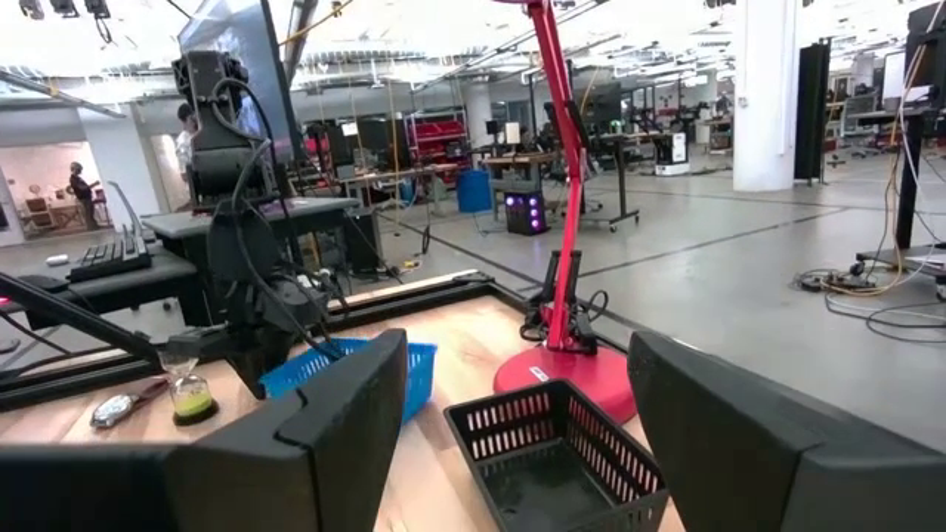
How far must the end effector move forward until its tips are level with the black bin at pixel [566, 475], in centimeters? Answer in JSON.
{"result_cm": 20.2}
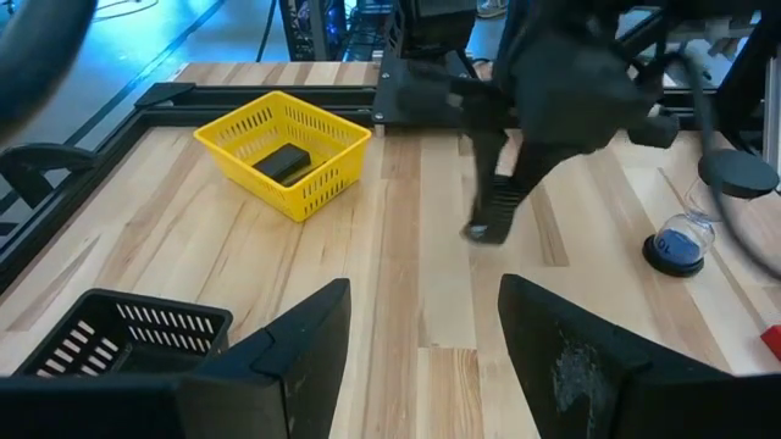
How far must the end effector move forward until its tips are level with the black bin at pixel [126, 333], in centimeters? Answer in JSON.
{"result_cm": 14.7}
